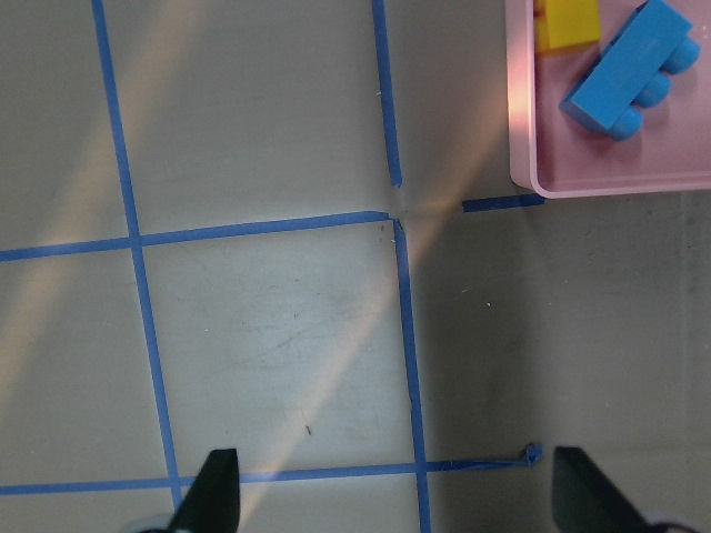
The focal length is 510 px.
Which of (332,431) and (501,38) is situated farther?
(332,431)

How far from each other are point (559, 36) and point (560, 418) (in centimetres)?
32.8

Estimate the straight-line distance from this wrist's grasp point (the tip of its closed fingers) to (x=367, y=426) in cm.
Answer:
33.9

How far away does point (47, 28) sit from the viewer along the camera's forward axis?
1.481 ft

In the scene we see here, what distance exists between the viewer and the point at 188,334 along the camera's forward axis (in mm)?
485

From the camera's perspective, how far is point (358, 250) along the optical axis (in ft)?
1.514

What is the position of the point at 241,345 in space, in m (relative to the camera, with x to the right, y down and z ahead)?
(-0.111, 0.076, 0.483)

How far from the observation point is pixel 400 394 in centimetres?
47.9

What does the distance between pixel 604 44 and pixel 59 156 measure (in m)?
0.485

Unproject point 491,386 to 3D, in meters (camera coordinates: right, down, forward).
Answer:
(0.120, 0.111, 0.471)

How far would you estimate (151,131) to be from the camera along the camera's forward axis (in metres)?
0.459

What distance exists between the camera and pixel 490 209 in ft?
1.469

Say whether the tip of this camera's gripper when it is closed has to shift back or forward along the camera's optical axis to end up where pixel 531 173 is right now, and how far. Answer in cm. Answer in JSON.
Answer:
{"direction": "forward", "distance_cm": 19.7}

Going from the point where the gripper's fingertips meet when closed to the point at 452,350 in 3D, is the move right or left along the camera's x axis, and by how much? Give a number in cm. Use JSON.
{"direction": "right", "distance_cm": 7.2}

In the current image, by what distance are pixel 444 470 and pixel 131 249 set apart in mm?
359

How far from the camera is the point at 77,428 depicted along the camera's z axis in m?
0.508

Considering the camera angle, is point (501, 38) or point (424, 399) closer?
point (501, 38)

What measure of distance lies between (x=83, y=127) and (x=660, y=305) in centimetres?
53.7

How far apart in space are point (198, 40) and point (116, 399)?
0.344 meters

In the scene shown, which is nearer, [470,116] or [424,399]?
[470,116]

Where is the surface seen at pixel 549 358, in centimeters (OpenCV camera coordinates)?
(17.1, 8.4, 46.4)

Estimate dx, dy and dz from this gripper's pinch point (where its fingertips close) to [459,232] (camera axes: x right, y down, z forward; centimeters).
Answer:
(7.5, -8.8, 29.2)

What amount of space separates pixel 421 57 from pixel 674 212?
0.253m

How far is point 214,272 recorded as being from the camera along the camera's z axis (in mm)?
474

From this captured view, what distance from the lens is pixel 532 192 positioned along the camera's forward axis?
443 millimetres
